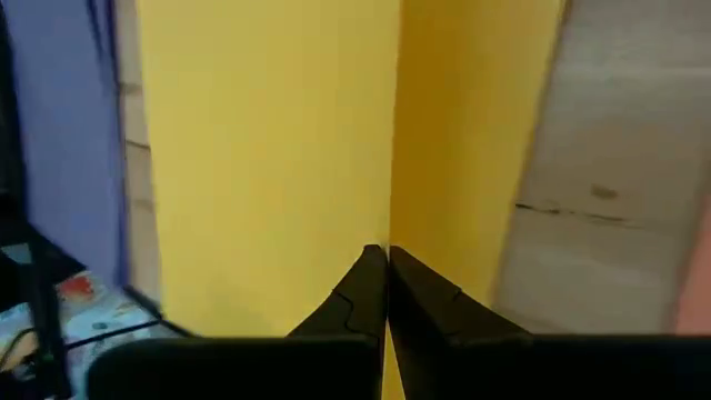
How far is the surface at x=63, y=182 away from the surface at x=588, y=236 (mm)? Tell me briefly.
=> Just about 462mm.
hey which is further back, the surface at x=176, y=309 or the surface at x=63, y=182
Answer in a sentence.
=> The more distant is the surface at x=63, y=182.
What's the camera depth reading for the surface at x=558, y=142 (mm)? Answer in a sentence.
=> The depth is 113mm.
